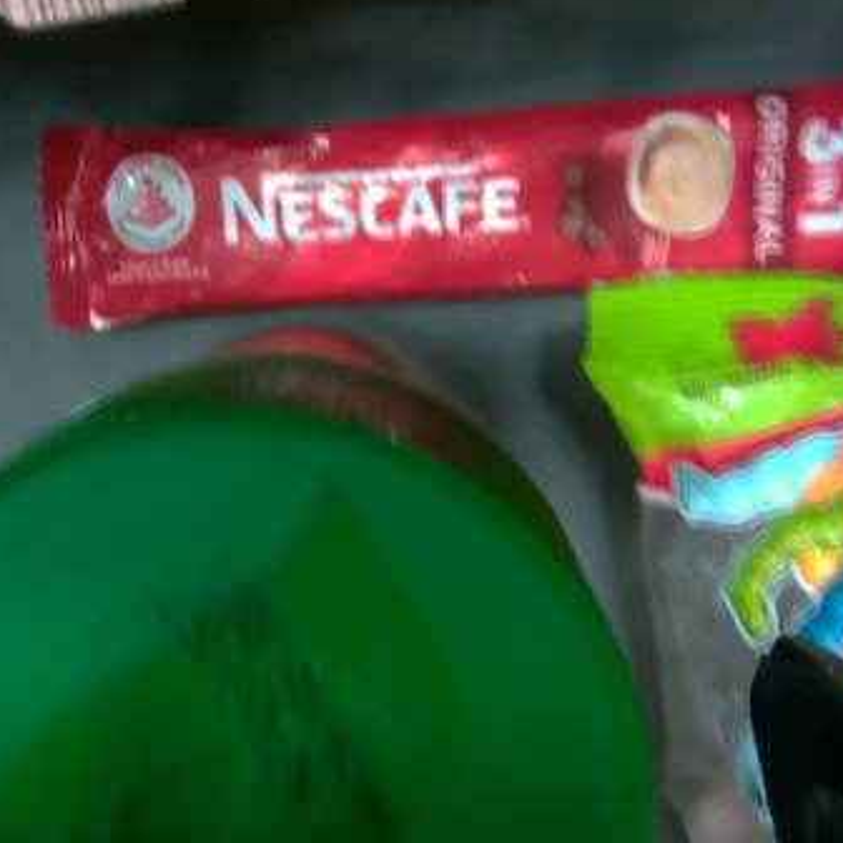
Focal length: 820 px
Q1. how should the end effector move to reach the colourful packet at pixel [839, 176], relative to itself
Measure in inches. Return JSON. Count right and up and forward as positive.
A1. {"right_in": 3.0, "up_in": 1.8, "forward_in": 2.3}

